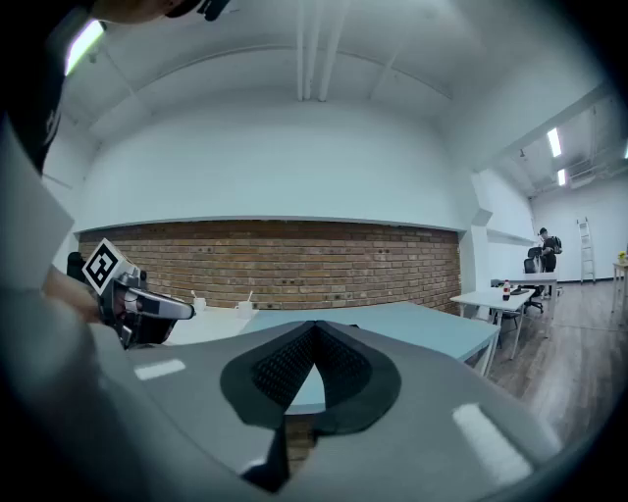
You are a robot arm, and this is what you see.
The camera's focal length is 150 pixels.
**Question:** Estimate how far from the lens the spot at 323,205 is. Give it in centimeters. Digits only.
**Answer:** 103.6

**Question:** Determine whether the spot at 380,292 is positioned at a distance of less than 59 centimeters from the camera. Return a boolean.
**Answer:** False

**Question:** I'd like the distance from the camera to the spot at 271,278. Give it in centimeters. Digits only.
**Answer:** 106.4

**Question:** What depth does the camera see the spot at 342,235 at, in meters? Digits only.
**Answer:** 1.160

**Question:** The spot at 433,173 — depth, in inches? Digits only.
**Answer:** 47.3

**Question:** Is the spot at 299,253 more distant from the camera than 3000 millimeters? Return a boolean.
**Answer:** False

